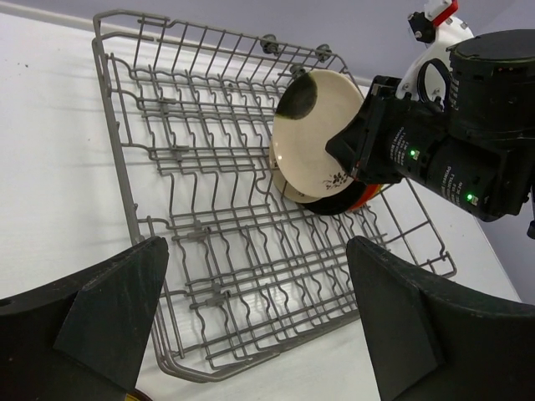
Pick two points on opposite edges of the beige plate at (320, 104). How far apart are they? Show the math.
Actual size: about 15.1 cm
Edges: (305, 193), (325, 70)
Apparent size = sqrt((325 - 305)^2 + (193 - 70)^2) = 125 px
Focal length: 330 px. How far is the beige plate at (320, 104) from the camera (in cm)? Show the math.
Depth = focal length * actual size / apparent size = 330 * 15.1 / 125 = 39.9 cm
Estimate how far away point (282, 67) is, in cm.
64.3
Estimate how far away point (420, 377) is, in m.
0.080
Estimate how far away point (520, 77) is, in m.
0.178
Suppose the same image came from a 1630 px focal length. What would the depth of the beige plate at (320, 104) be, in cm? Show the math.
Depth = focal length * actual size / apparent size = 1630 * 15.1 / 125 = 196.9 cm
